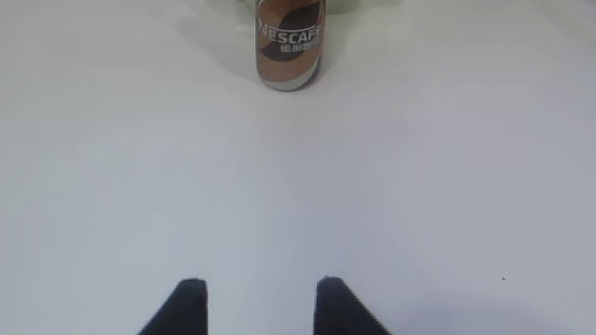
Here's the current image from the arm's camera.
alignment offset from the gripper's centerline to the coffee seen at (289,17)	Right by 0.025m, then up by 0.040m.
